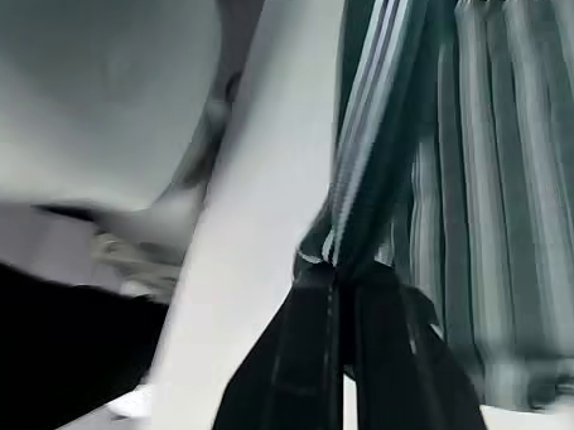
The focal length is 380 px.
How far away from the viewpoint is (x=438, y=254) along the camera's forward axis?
8.56 inches

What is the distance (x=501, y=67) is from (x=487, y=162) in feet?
0.247

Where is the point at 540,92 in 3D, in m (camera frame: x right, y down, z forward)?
(0.168, -0.081, 0.246)

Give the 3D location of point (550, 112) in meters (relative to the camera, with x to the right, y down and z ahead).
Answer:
(0.171, -0.067, 0.239)

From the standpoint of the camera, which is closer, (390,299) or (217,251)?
(390,299)

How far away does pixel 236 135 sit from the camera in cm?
29.5

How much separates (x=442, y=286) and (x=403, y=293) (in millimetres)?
154

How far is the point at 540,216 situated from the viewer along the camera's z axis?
21.2 cm

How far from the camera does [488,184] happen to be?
0.750 ft

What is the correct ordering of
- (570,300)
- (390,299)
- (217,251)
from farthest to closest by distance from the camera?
(217,251) > (570,300) > (390,299)

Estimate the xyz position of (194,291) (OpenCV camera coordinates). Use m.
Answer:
(-0.057, 0.049, 0.245)

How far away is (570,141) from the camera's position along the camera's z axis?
0.227 metres

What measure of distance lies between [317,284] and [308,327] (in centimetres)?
1.3

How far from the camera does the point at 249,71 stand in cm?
31.9

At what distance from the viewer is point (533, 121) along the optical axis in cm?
23.9

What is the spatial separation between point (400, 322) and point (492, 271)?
173 millimetres

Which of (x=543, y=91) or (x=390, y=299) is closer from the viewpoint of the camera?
(x=390, y=299)

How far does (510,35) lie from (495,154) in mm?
97

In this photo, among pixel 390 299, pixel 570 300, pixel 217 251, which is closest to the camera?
pixel 390 299

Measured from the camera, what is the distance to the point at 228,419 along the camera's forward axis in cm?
5.7

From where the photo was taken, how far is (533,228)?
21.0cm

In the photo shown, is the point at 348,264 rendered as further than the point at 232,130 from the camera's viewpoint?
No

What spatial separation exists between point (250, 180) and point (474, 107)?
0.523 feet
